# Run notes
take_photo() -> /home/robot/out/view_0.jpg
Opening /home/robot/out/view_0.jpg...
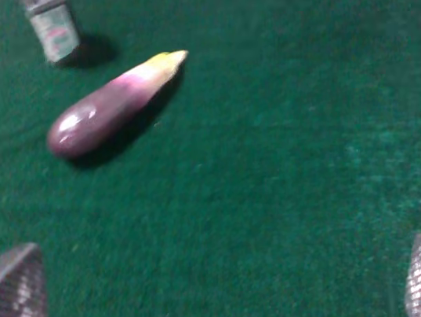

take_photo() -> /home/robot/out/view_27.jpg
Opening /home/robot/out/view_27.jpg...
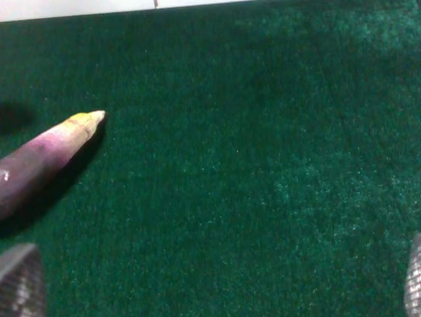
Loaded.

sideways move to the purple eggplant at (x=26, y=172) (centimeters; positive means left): 17
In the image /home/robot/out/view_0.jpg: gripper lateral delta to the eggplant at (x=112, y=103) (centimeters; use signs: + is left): 10
